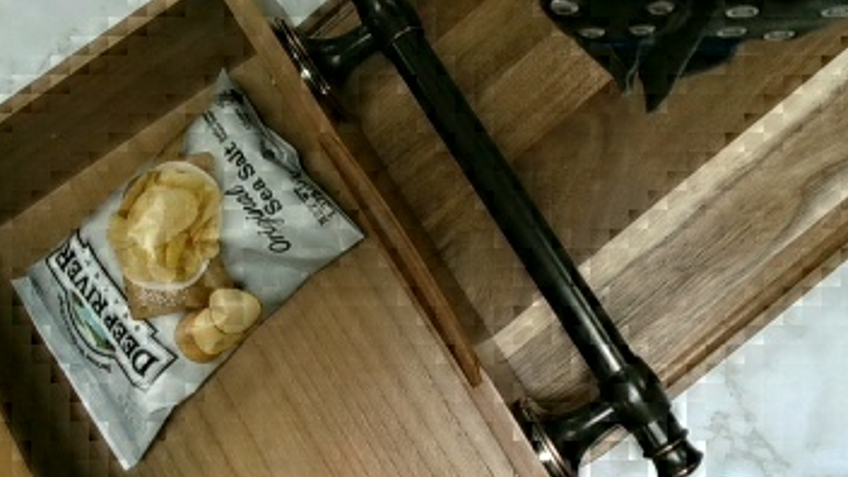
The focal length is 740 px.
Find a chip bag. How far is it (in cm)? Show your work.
Location: (198, 246)
Edge pixels: (70, 377), (294, 155)
Size in the image = √((294 - 70)² + (377 - 155)²) = 315 px
Real size ≈ 17.0 cm
Depth = focal length × real size / size in the image = 740 × 17.0 / 315 = 39.9 cm
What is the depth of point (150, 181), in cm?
39.7
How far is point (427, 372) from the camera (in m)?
0.41
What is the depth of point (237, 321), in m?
0.40
